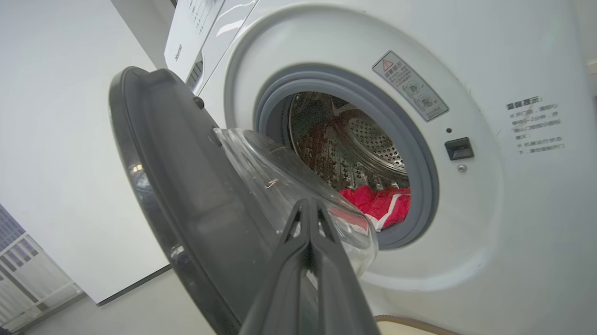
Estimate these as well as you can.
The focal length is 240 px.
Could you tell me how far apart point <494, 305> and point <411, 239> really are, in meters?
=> 0.121
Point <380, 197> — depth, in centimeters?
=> 46.6
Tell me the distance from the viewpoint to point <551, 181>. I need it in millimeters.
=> 177
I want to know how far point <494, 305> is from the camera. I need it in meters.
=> 0.283
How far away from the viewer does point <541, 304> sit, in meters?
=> 0.238
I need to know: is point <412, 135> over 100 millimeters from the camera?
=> Yes.
